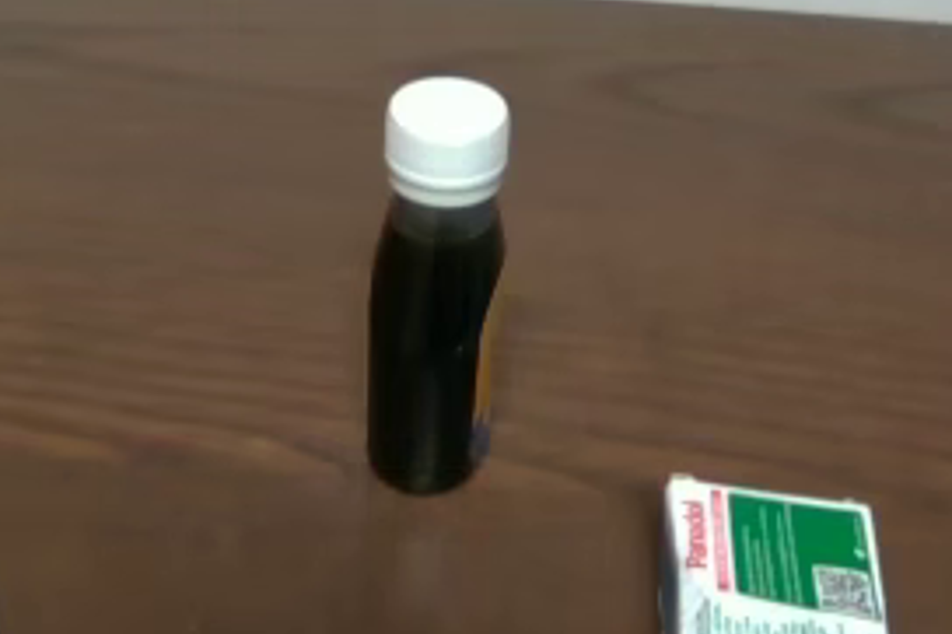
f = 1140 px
* **the white cap aperture needed (cm):** 2.8
* **breadth of the small dark bottle (cm):** 3.1
